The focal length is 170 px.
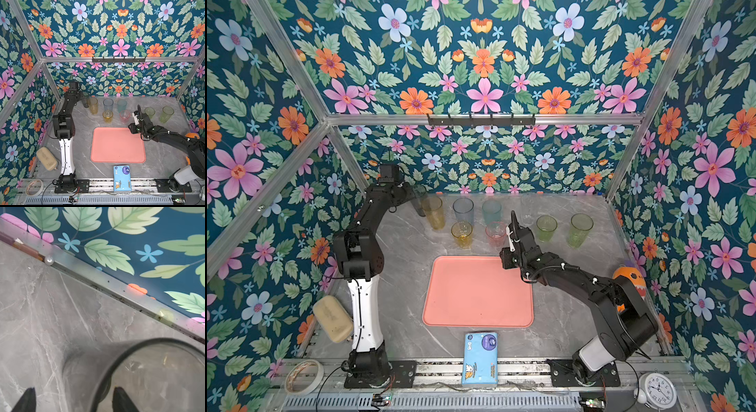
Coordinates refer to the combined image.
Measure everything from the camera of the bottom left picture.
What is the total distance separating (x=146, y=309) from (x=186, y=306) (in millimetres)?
60

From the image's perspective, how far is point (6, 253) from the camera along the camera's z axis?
20.2 cm

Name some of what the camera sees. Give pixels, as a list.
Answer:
- grey glass (186, 370)

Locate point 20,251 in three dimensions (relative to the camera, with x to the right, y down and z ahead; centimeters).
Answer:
(-10.8, -7.1, 21.0)

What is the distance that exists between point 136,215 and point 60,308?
0.130 metres

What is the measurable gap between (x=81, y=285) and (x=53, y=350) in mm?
89

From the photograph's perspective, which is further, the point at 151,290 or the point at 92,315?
the point at 151,290

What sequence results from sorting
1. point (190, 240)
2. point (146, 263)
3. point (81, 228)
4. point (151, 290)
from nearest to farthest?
point (190, 240), point (81, 228), point (146, 263), point (151, 290)

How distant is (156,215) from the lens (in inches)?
6.47

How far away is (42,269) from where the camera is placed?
0.712 feet

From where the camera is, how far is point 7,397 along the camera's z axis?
7.12 inches

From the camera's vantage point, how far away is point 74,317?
0.224 m

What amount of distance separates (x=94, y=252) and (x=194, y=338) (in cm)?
21.4

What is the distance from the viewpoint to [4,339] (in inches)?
7.37

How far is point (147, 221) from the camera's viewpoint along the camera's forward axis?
6.82 inches

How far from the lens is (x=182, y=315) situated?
31.5 centimetres

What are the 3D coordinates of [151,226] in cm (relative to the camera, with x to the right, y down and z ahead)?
(4.6, -7.7, 17.7)

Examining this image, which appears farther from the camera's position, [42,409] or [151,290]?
[151,290]
